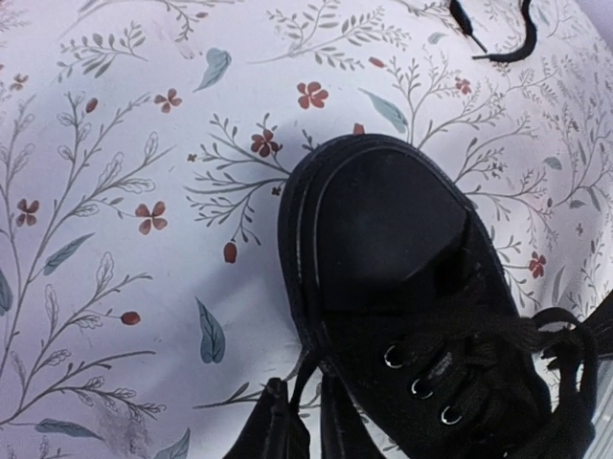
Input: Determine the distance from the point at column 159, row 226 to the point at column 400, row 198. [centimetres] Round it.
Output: 9 cm
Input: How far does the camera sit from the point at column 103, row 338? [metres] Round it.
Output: 0.11 m
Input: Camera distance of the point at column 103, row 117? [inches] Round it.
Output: 5 in
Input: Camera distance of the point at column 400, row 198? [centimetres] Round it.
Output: 10 cm
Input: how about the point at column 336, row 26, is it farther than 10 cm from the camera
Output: yes
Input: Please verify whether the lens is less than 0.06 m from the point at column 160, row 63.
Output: no
